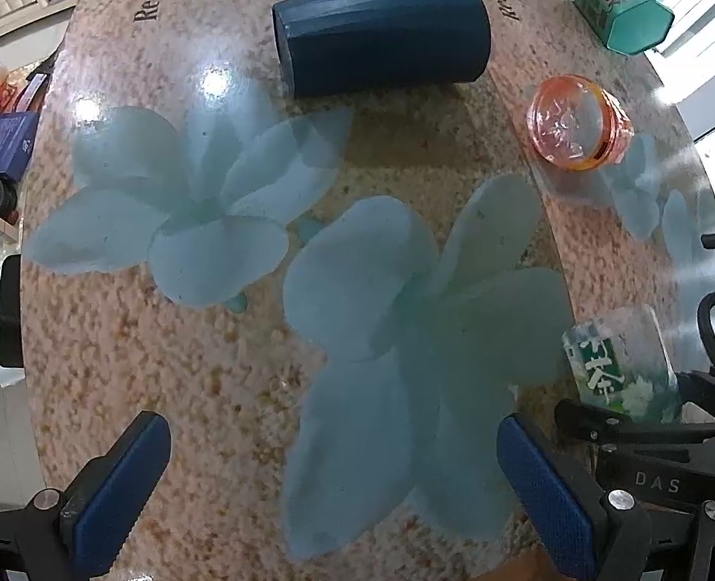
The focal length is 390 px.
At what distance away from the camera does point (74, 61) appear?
191 millimetres

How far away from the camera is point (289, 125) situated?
0.209 m

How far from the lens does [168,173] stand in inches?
7.46

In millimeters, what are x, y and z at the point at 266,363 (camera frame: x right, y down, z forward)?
(-43, 34, 180)

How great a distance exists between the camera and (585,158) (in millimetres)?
203

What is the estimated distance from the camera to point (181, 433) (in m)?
0.165

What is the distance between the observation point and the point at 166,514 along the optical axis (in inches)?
6.05

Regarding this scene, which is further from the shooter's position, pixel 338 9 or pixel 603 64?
pixel 603 64

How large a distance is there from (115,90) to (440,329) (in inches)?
9.80

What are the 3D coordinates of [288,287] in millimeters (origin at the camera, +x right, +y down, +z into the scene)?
(-34, -1, 190)

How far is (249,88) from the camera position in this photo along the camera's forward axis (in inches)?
8.26

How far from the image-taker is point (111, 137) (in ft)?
0.612

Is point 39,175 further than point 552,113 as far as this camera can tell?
No

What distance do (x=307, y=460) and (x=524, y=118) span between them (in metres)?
0.264

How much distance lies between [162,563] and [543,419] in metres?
0.226

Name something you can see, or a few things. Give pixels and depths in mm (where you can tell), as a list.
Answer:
- orange plastic cup (577, 125): 200 mm
- green box (619, 4)
- dark blue cup (383, 36): 175 mm

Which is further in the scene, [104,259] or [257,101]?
[257,101]

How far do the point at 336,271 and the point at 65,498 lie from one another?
0.517 feet
